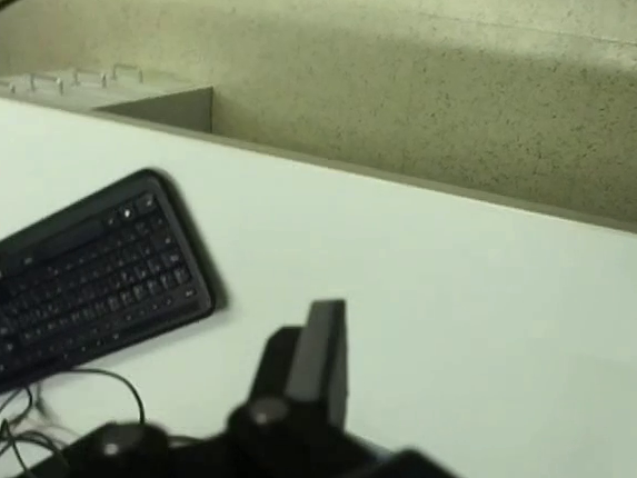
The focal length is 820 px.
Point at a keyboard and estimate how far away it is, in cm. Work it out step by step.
Location: (72, 291)
Endpoints: (23, 229), (86, 363)
Size in pixels = √((86 − 23)² + (363 − 229)²) = 148 px
Real size ≈ 16.4 cm
Distance from the camera = focal length × real size / size in pixels = 820 × 16.4 / 148 = 90.9 cm
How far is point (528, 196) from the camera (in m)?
1.523
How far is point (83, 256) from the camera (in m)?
0.878
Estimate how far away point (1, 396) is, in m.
1.008
